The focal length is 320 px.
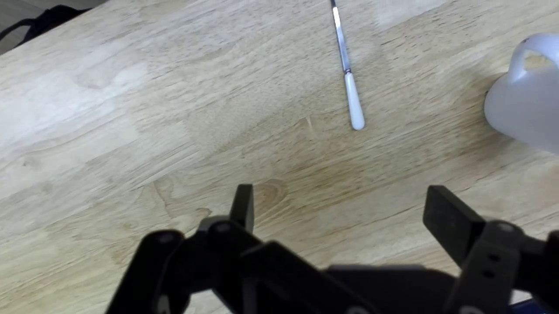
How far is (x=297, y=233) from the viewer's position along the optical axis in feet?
1.281

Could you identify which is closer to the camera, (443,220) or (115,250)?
(443,220)

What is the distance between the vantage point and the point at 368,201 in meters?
0.378

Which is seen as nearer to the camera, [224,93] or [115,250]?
[224,93]

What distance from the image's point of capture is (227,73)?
344 millimetres

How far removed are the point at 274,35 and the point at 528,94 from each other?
239 mm

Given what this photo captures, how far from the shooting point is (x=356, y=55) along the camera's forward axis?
0.336 meters

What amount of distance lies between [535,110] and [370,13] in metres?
0.173

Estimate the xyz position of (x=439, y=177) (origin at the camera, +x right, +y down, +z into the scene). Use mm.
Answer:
(183, 22, 368)

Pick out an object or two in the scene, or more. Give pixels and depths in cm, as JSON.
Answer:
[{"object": "wood tabletop", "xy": [144, 144], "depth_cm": 36.6}]

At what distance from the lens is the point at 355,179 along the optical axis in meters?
0.371

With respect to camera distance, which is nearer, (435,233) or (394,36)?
(435,233)

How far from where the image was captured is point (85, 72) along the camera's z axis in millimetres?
347

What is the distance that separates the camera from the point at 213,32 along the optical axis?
1.093 ft

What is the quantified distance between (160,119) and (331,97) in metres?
0.191

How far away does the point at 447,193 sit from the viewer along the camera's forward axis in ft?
0.473

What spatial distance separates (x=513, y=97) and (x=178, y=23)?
0.334 meters

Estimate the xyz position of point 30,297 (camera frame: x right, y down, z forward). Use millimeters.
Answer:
(-331, 183, 423)
